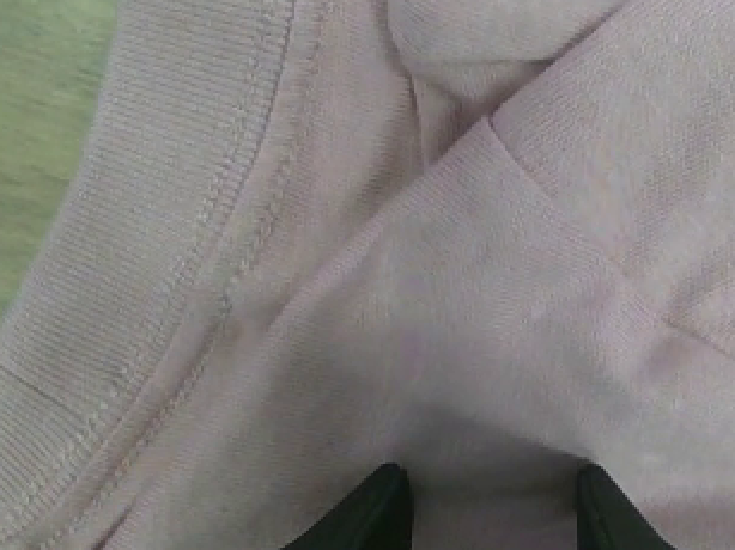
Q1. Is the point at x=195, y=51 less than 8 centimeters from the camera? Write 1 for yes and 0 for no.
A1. 0

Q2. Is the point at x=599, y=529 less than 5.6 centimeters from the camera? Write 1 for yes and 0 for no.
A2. 0

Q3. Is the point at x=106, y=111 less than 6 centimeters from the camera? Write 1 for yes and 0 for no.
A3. 0

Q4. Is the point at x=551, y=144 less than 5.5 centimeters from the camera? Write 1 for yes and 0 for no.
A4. 0

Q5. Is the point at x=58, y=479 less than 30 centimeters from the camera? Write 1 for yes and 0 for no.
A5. 1

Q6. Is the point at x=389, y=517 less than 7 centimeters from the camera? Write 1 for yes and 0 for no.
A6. 0

